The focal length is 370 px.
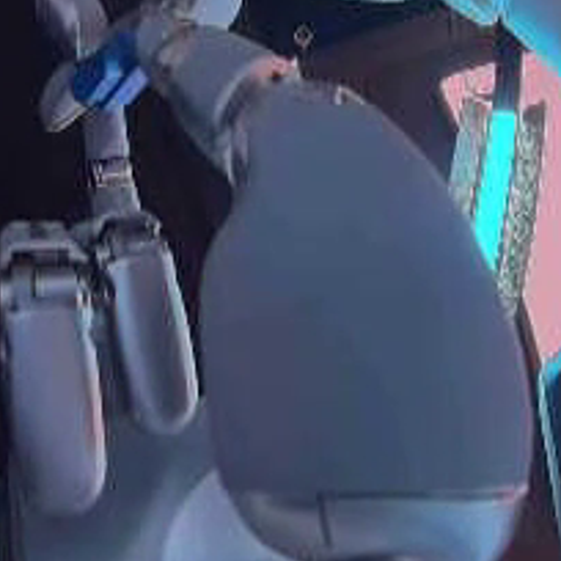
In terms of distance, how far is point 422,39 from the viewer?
2134mm

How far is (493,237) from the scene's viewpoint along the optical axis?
476 millimetres

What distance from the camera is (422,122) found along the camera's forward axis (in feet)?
6.43

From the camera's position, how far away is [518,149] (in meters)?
0.47

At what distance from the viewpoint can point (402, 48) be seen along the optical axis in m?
2.16

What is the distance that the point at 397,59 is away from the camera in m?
2.16

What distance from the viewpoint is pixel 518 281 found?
462 millimetres

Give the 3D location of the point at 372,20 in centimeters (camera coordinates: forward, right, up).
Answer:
(231.2, 71.1, 141.7)

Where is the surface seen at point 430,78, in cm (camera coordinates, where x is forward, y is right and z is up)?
(203.0, 94.7, 92.5)

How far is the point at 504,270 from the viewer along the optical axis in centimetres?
46.9

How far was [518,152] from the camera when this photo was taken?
473 mm

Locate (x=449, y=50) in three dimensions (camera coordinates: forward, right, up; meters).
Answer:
(2.040, 1.117, 1.083)
